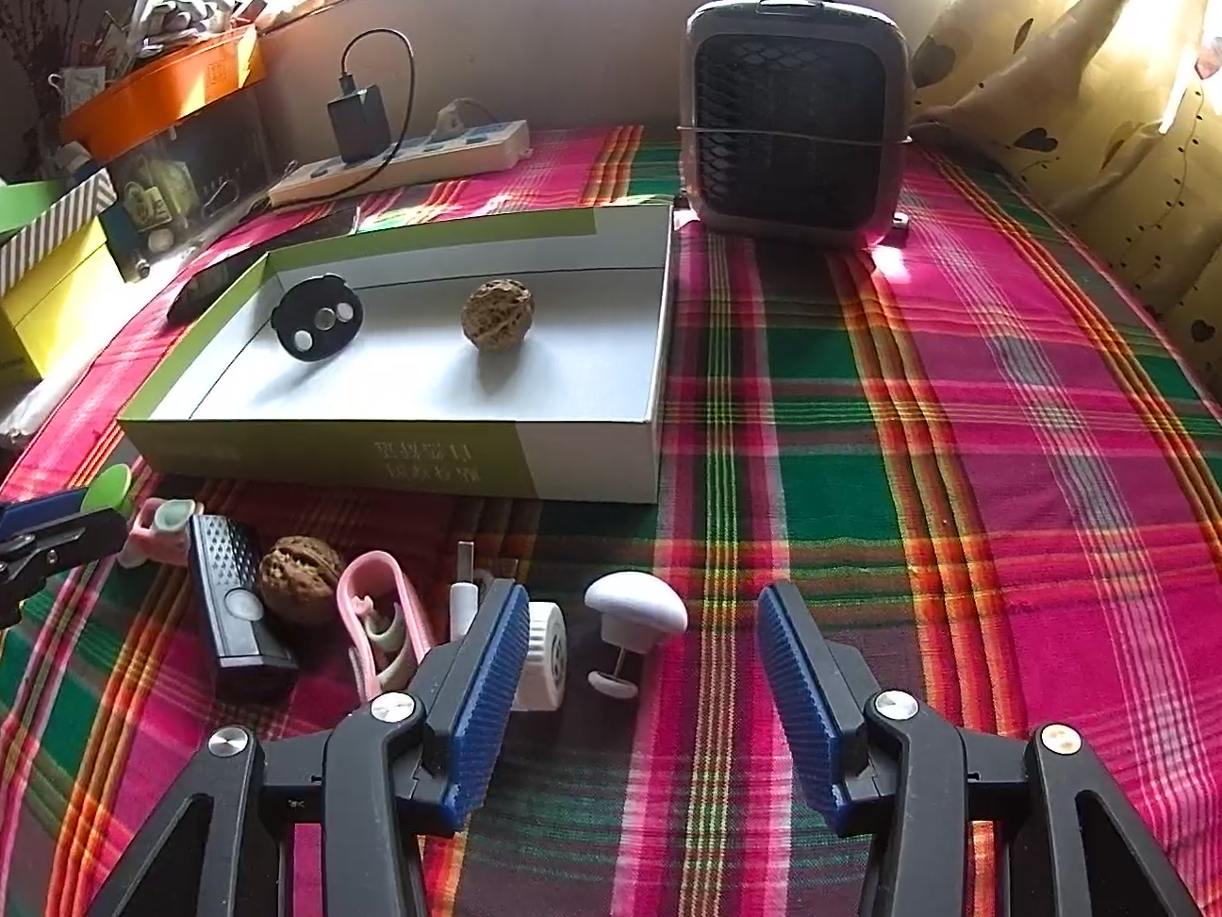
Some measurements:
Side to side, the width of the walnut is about 1.2 in.
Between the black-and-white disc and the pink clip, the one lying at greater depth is the black-and-white disc.
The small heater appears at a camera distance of 9.4 in.
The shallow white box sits 6.9 in from the camera.
